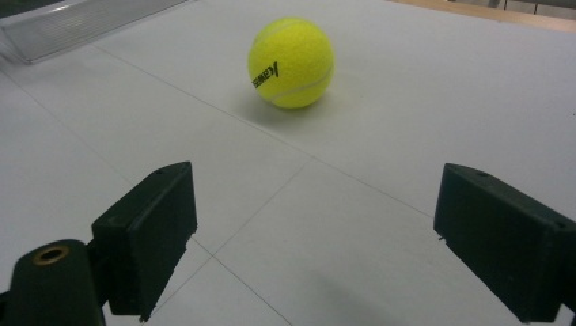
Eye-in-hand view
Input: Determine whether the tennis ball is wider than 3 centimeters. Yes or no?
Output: yes
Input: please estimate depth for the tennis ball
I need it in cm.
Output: 20.1 centimeters
